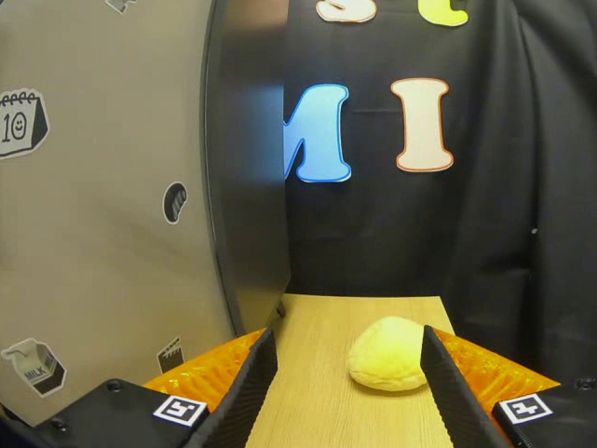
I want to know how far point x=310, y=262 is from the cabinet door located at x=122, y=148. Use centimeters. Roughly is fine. Around 70 cm.
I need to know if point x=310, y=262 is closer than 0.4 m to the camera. no
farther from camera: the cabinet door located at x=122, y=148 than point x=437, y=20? no
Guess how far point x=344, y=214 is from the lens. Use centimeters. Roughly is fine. Approximately 81 cm.
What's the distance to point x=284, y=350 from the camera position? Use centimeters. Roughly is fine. Somewhere near 57 cm.
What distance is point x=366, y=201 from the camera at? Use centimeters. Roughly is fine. 80 cm from the camera.
